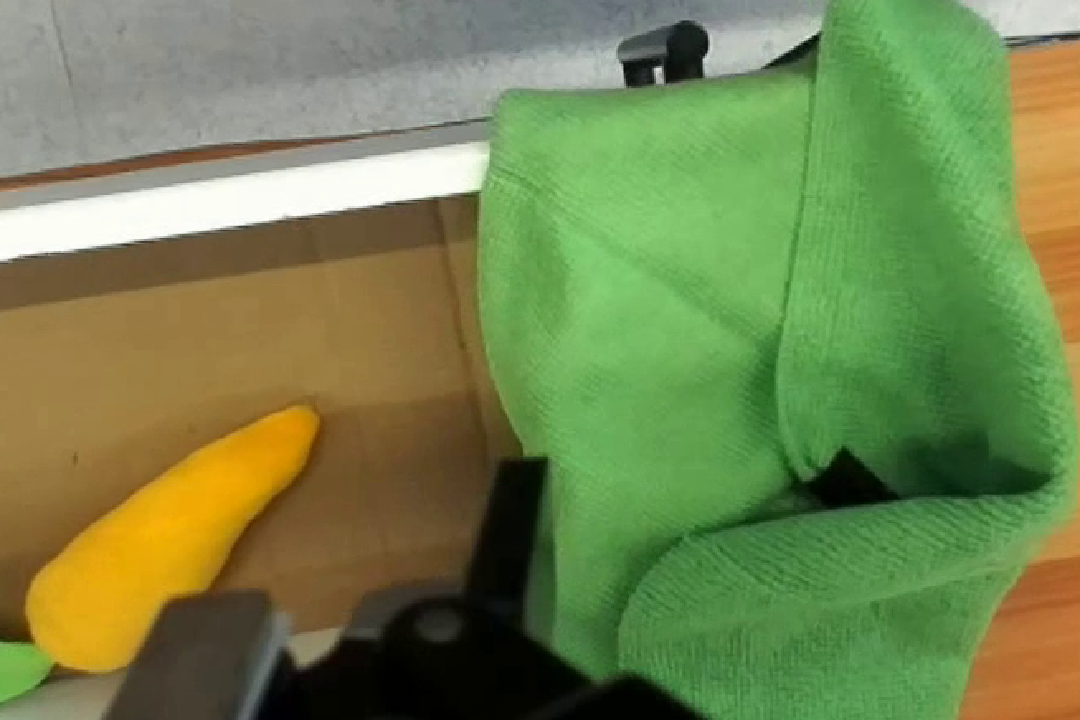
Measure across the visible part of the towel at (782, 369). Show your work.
Physical size ≈ 12.1 cm
Endpoints: (509, 416), (1056, 324)
Apparent size = √((1056 − 509)² + (416 − 324)²) = 555 px
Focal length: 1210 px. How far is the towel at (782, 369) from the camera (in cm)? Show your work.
Distance from the camera = focal length × physical size ÷ apparent size = 1210 × 12.1 ÷ 555 = 26.4 cm
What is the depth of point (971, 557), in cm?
25.5
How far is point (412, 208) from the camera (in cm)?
38.2
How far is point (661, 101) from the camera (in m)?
0.282
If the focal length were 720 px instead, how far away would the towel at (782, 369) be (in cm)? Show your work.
Distance from the camera = focal length × physical size ÷ apparent size = 720 × 12.1 ÷ 555 = 15.7 cm
